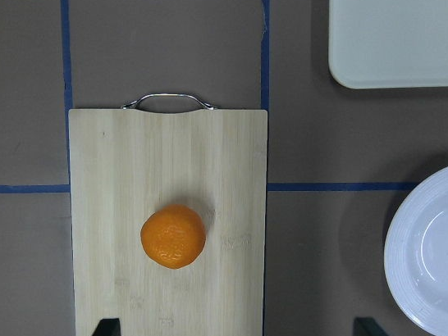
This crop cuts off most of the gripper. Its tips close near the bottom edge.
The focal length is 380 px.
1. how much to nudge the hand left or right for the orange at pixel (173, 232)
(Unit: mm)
left by 47
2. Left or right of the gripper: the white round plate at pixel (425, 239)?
right
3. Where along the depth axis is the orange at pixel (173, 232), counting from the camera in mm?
406
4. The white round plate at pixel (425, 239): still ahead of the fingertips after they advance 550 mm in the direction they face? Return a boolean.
False
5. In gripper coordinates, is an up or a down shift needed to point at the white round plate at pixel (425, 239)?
down
